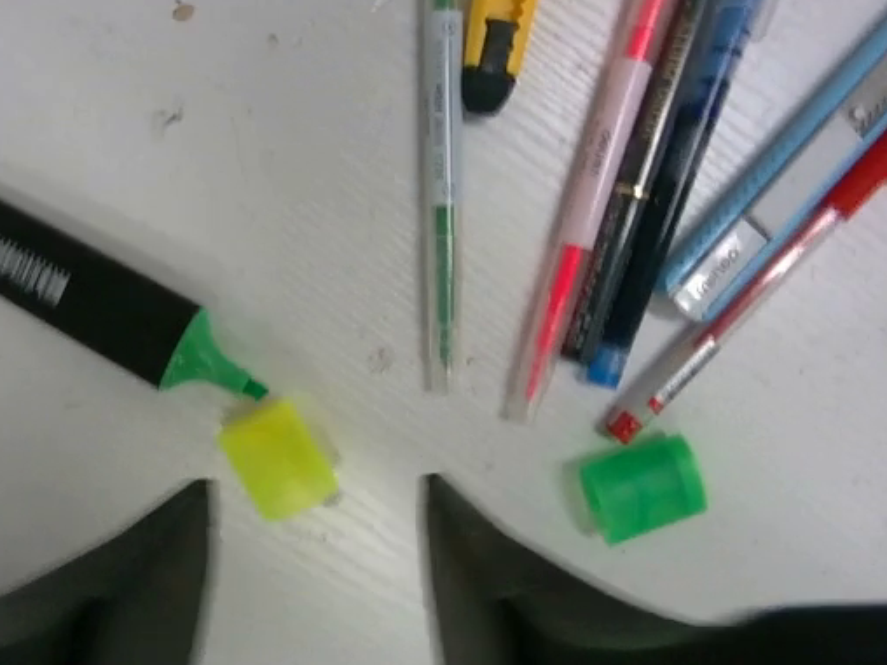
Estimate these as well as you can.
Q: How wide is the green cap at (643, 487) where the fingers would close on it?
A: 3cm
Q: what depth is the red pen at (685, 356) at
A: 20cm
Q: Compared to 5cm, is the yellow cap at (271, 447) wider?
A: No
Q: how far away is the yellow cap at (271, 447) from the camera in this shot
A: 20cm
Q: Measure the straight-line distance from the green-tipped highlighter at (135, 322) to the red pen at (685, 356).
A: 15cm
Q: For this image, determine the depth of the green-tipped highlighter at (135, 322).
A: 19cm
